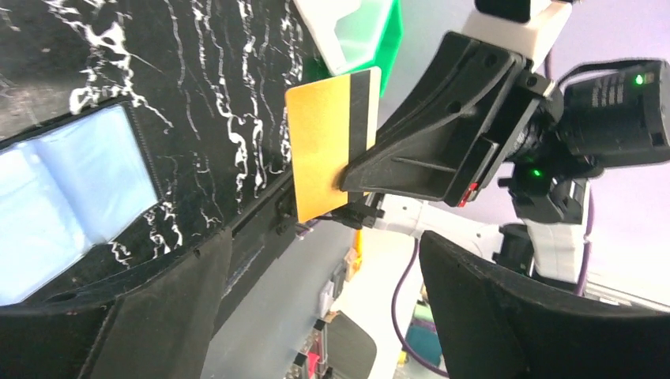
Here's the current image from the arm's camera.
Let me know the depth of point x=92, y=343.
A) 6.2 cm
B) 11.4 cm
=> A) 6.2 cm
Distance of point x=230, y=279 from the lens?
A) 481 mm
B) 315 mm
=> A) 481 mm
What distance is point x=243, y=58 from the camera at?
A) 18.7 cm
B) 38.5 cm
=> B) 38.5 cm
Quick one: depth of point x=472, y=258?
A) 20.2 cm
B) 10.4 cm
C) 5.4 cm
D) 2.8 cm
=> B) 10.4 cm
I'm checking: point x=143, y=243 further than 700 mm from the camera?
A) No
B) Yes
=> A) No
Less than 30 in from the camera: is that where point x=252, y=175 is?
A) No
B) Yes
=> B) Yes
